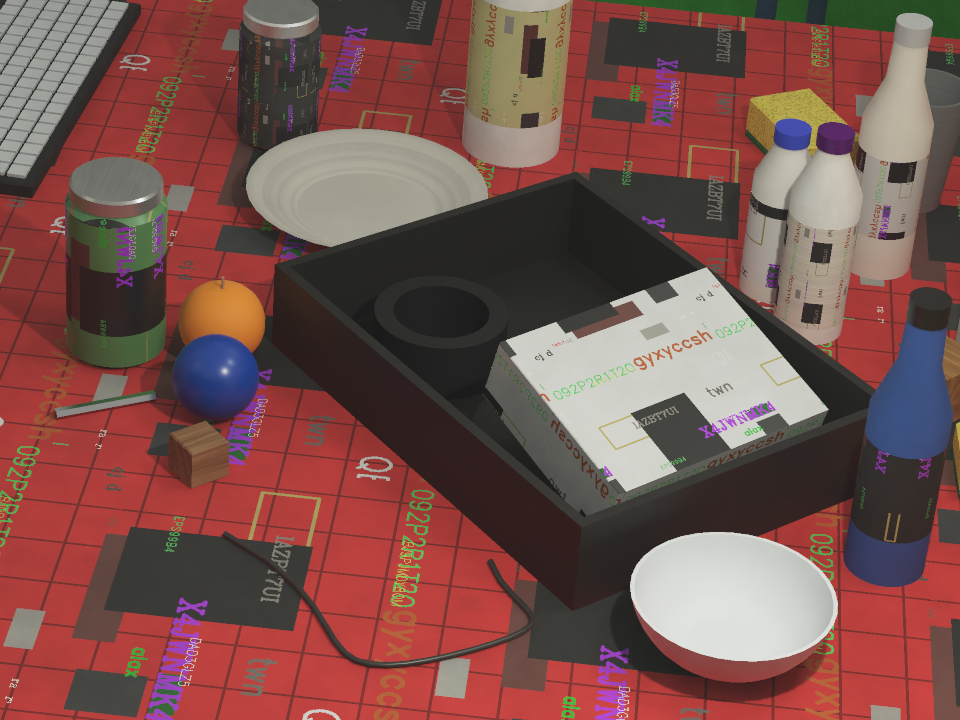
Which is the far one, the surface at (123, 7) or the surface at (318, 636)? The surface at (123, 7).
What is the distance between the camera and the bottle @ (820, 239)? 2.37 m.
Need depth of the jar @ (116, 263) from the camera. 2.27 m.
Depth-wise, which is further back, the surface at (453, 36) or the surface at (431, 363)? The surface at (453, 36).
